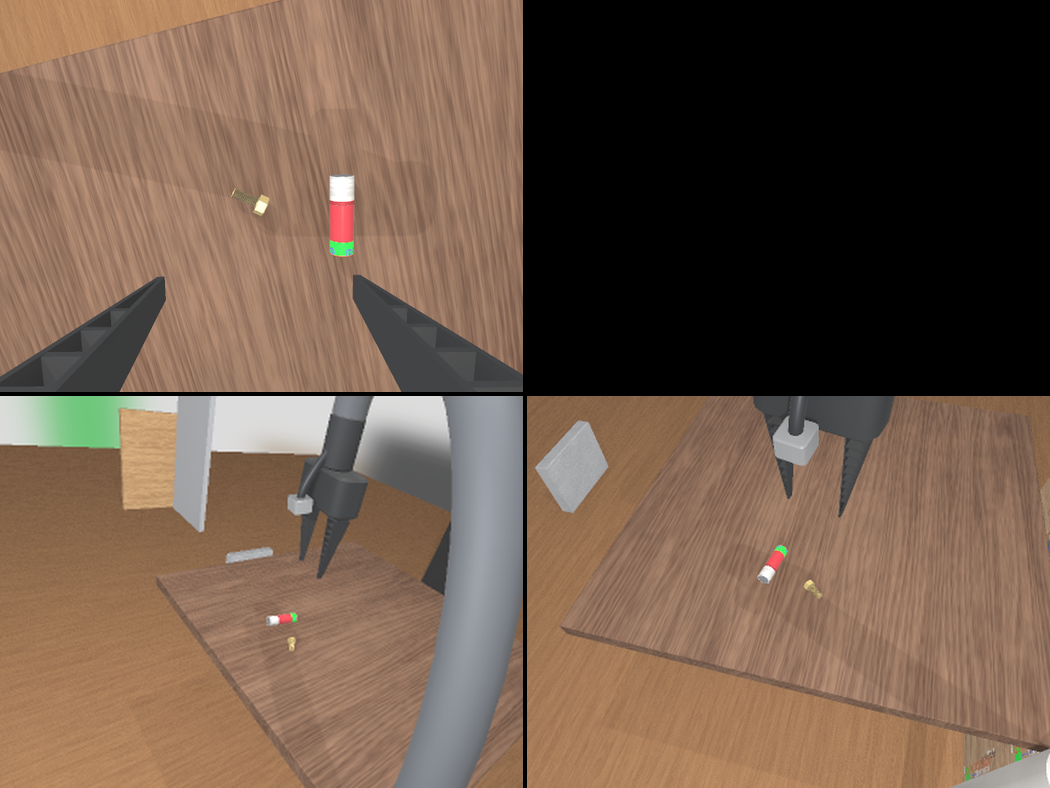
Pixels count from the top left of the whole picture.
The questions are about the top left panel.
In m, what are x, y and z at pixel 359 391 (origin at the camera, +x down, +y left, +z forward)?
(0.197, -0.099, 0.335)

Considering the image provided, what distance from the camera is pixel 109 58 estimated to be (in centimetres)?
28.4

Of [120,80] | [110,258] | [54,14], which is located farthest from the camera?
[54,14]

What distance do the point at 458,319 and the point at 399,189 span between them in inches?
5.60

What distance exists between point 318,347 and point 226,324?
9.3 centimetres

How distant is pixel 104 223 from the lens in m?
0.308

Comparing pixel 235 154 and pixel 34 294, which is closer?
pixel 235 154

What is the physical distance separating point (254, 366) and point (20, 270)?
0.243 metres

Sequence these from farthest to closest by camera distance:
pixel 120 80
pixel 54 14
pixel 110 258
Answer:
pixel 54 14
pixel 110 258
pixel 120 80

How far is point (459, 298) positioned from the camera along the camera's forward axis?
318 mm

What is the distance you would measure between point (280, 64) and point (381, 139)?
0.358ft

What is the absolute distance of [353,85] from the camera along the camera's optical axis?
0.286 m

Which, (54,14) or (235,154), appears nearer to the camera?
(235,154)

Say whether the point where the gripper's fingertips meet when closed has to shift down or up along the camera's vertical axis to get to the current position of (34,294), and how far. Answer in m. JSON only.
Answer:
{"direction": "down", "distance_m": 0.062}

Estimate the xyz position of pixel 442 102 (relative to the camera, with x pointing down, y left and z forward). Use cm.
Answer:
(-8.1, -15.6, 28.8)

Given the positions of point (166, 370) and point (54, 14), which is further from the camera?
point (54, 14)

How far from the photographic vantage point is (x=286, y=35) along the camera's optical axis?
0.919ft

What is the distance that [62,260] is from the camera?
0.314 m

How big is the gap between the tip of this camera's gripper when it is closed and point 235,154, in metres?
0.193

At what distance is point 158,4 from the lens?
96.3 cm

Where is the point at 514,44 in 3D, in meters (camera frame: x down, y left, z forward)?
(-0.127, -0.212, 0.280)

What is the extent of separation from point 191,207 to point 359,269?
0.168 metres

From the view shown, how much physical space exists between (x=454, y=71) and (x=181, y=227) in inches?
10.83

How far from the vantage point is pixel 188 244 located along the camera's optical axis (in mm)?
311

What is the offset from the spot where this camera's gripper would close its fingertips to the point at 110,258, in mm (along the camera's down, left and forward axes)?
(26, 141, 196)

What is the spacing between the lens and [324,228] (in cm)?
30.7
